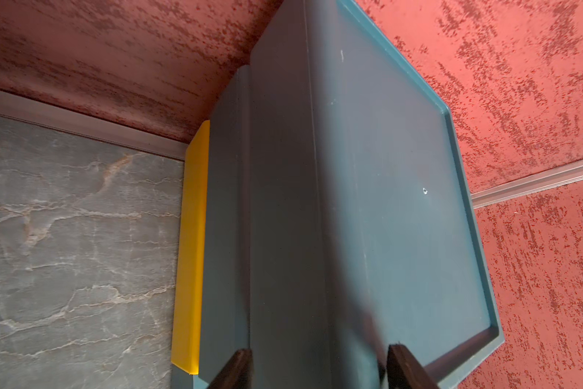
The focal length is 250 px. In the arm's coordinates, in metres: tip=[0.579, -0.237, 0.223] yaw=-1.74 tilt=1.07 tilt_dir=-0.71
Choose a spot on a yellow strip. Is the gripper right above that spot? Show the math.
Yellow strip: pixel (189, 263)
Spot straight below the gripper: (320, 358)
Gap right in the picture ≈ -0.013 m
Gap up in the picture ≈ 0.056 m
Picture right, in the arm's axes = (cos(yaw), sin(yaw)) = (cos(-1.74), sin(-1.74)) = (-0.168, -0.986)
Picture up, in the arm's axes = (-sin(yaw), cos(yaw)) = (0.986, -0.168)
Move = gap right × picture right + gap up × picture up = -0.013 × (-0.168, -0.986) + 0.056 × (0.986, -0.168) = (0.057, 0.003) m
Goal = tip + move = (0.579, -0.237) + (0.057, 0.003) = (0.636, -0.234) m
Length of the move = √(0.057² + 0.003²) = 0.057 m
Lined up (within 0.02 m)? 0.057 ≥ 0.02, so no
